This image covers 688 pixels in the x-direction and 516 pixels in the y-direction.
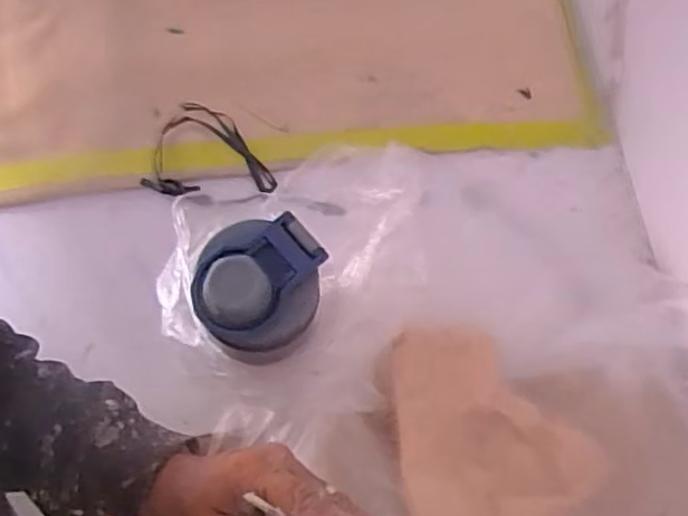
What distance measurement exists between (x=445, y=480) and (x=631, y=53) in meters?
0.423

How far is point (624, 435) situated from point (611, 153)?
10.45 inches

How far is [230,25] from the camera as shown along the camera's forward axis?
2.271 feet

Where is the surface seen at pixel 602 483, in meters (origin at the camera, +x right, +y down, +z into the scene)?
(0.211, 0.184, 0.590)

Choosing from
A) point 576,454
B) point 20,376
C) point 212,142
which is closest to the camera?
point 20,376

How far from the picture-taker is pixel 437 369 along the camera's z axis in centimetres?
57.4

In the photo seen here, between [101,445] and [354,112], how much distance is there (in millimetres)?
408

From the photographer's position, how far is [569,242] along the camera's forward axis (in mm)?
668

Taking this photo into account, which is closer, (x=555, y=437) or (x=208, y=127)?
(x=555, y=437)

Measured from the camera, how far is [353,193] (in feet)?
1.788

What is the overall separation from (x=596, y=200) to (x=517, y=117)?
0.109m

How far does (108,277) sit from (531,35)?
1.529ft

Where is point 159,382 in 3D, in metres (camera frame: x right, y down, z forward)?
(-0.161, 0.108, 0.611)

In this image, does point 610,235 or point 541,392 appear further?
point 610,235

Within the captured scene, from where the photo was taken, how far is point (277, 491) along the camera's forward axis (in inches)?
13.84

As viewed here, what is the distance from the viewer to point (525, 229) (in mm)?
668

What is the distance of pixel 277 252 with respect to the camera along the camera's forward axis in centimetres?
38.6

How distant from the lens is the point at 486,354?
0.592 meters

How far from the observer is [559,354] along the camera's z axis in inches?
24.33

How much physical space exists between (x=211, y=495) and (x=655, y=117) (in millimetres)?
525

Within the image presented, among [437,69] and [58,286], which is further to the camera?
[437,69]

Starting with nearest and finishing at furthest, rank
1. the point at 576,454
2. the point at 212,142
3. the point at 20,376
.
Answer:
the point at 20,376
the point at 576,454
the point at 212,142

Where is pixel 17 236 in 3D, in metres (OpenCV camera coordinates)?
(-0.295, -0.020, 0.629)
